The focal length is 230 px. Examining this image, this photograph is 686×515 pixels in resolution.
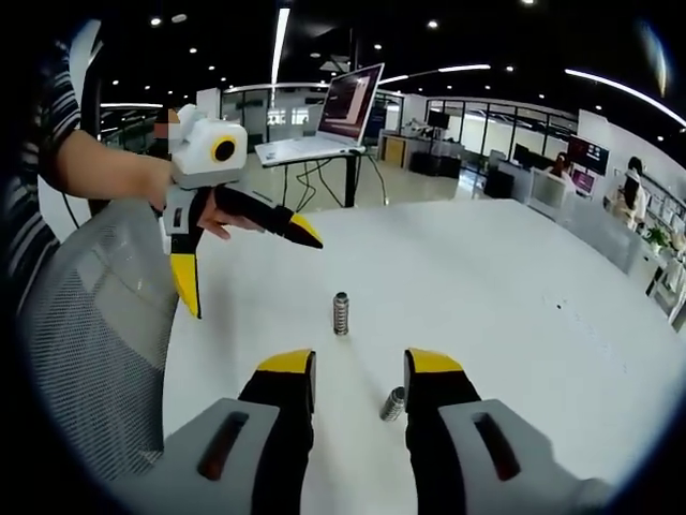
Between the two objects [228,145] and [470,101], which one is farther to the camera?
[470,101]

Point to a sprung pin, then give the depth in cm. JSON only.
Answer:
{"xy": [393, 403], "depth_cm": 14.3}

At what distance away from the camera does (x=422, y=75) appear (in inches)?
172.97

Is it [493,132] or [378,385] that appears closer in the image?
[378,385]

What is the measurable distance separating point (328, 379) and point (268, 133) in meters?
5.659

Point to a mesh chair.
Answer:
(97, 322)

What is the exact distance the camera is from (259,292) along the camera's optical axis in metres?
0.300

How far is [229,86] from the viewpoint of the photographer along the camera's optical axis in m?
3.798

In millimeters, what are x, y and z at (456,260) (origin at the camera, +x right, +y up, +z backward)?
(196, -11, -394)

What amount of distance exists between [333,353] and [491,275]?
0.309m

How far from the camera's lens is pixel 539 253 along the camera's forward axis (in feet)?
1.432

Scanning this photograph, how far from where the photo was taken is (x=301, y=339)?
23.9 cm

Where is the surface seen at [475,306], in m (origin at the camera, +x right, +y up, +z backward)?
(0.180, -0.076, -0.290)

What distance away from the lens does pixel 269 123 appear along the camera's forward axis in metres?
4.508

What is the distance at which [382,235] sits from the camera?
462mm

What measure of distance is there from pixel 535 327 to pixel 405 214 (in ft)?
1.359

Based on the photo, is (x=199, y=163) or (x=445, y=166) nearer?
(x=199, y=163)

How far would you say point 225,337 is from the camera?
0.227 metres

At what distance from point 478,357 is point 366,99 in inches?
23.69
